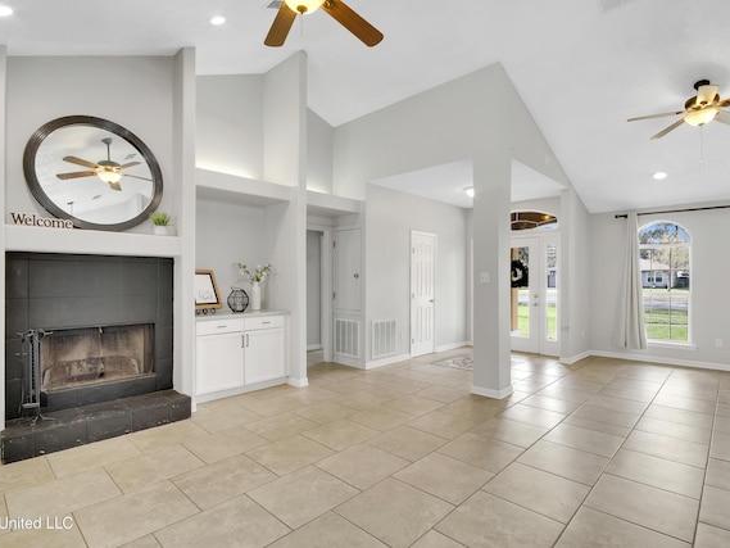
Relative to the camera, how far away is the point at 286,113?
16.4 ft

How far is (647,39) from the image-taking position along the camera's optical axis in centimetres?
372

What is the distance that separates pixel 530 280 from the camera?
6.96 meters

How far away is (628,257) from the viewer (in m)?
6.50

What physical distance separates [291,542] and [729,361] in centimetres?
682

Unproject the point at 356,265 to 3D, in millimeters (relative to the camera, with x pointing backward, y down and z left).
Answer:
(-5944, -131, 129)

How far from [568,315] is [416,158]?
11.3 feet

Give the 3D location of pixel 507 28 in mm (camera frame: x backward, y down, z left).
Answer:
(-3902, -2369, -1379)

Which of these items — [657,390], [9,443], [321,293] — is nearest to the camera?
[9,443]

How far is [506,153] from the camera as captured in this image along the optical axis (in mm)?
4450

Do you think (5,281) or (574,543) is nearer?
(574,543)

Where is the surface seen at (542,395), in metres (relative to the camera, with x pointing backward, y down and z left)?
(-4.52, 1.37, -1.99)

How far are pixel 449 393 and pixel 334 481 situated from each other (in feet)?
7.44

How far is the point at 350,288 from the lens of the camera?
6035mm

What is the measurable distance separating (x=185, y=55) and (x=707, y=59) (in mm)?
4941

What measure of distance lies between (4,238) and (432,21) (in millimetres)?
4044

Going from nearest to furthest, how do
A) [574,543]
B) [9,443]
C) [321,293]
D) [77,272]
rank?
[574,543] → [9,443] → [77,272] → [321,293]

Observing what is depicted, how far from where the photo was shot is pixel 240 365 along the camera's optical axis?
177 inches

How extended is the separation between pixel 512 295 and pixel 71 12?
6708 millimetres

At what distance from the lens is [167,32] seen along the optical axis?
11.7 ft

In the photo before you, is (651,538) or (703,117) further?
(703,117)

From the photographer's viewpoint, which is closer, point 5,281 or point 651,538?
point 651,538

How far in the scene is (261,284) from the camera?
5.29 meters
